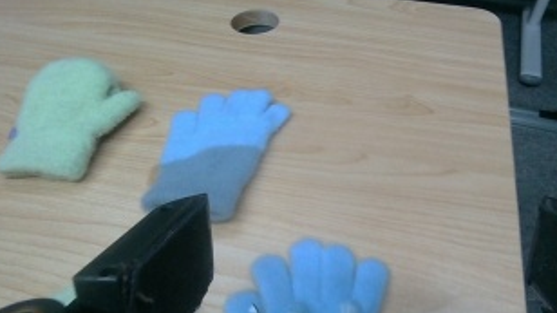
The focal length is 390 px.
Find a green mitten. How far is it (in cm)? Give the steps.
Position in the image: (76, 104)
Edges: (19, 176), (105, 67)
Span in pixels = √((105 - 19)² + (176 - 67)²) = 139 px
Actual span ≈ 10.2 cm
Depth = focal length × actual span / span in pixels = 390 × 10.2 / 139 = 28.6 cm
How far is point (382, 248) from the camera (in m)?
0.239
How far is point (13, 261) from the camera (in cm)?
23.3
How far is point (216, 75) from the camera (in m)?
0.345
